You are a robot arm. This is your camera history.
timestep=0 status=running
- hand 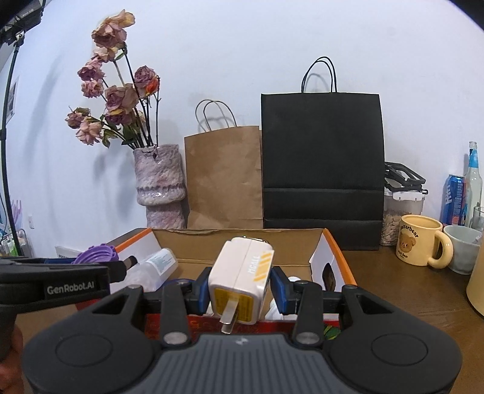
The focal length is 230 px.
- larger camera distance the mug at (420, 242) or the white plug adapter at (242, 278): The mug.
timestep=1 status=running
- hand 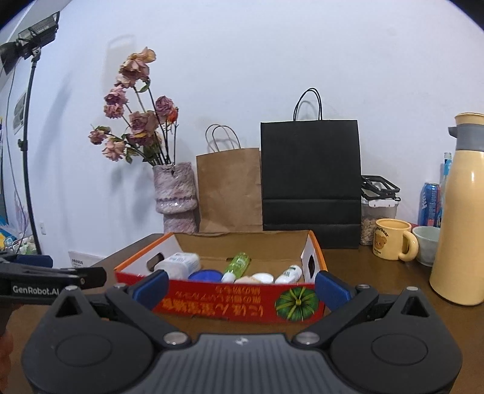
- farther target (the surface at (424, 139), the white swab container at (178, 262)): The surface at (424, 139).
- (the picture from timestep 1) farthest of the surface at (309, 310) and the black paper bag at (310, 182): The black paper bag at (310, 182).
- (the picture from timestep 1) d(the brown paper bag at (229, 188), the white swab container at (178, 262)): 11.8 inches.
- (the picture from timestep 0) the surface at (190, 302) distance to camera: 3.5 inches.
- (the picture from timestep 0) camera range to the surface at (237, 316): 4.8 inches.
